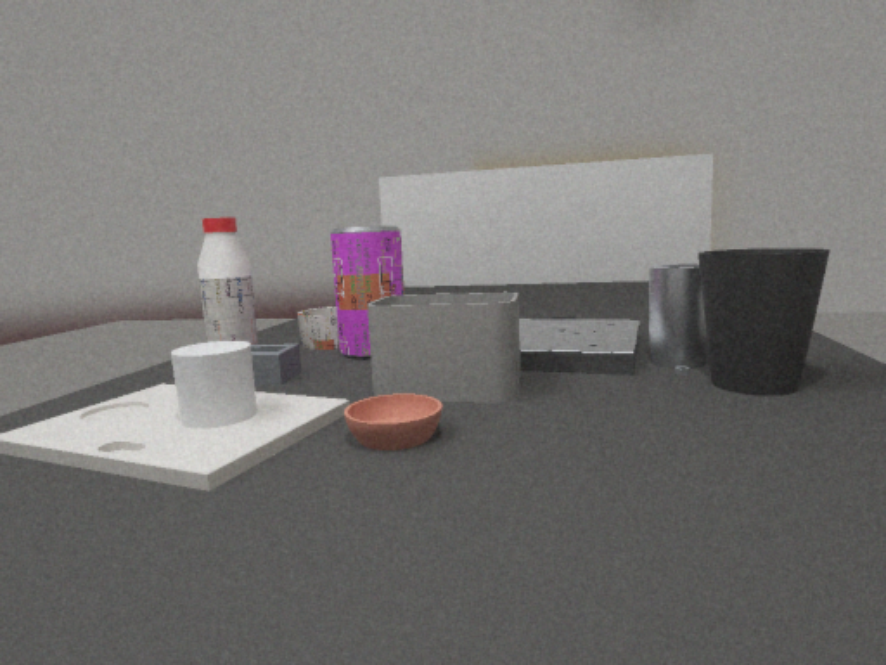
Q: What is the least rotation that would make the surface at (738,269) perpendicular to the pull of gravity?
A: 83 degrees.
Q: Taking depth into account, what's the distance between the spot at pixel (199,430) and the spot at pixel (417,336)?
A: 146 mm.
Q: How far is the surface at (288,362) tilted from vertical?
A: 0 degrees.
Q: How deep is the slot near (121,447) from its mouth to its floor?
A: 5 mm.
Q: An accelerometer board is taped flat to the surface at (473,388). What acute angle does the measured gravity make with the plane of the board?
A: 0 degrees.
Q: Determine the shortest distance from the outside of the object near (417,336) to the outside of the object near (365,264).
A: 76 mm.
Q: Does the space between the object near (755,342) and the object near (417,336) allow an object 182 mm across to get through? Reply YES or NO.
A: NO.
